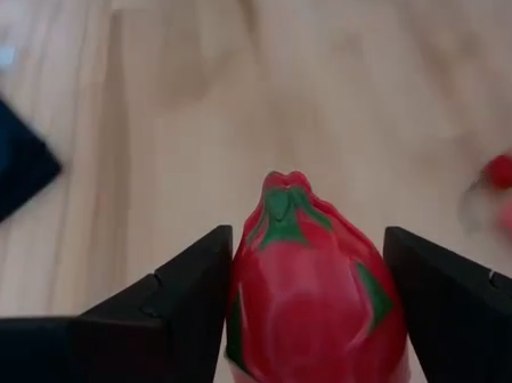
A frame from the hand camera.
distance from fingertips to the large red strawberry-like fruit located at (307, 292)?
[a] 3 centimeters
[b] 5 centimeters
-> [a]
